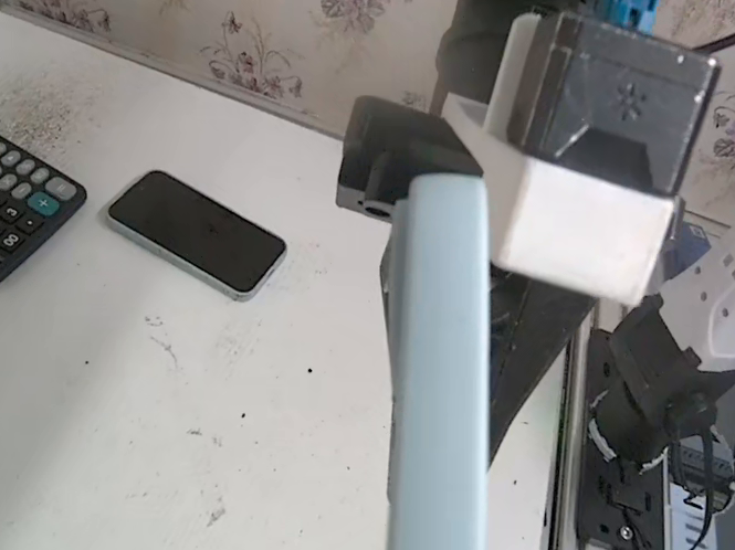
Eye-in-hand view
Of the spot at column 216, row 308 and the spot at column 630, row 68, the spot at column 630, row 68 is higher.
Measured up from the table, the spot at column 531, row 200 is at 43.4 centimetres.
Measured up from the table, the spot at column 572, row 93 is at 45.0 centimetres.
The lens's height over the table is 51.8 centimetres.
